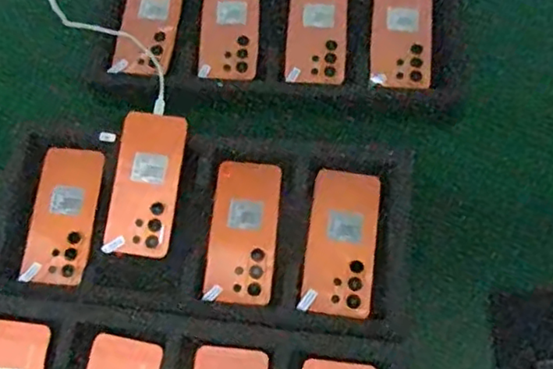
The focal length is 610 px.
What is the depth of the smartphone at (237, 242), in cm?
72.9
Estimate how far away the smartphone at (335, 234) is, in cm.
72.1
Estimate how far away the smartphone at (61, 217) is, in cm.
75.2
